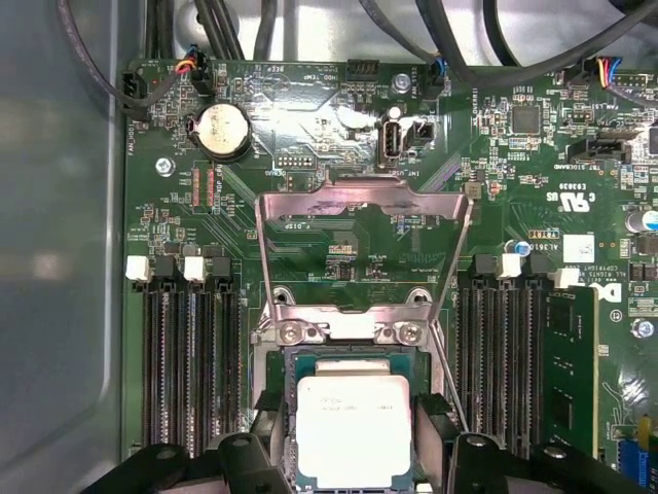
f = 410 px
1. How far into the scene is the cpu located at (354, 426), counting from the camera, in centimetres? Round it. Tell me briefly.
The cpu located at (354, 426) sits about 15 cm away.
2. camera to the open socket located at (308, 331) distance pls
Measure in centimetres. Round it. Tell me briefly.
16 cm from the camera.
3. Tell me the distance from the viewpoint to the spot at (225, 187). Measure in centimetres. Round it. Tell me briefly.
It's about 16 cm away.
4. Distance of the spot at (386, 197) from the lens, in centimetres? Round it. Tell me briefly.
It's roughly 17 cm from the lens.
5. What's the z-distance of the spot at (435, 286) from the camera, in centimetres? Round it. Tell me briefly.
17 cm from the camera.
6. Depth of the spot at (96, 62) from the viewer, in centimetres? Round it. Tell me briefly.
The spot at (96, 62) sits about 15 cm away.
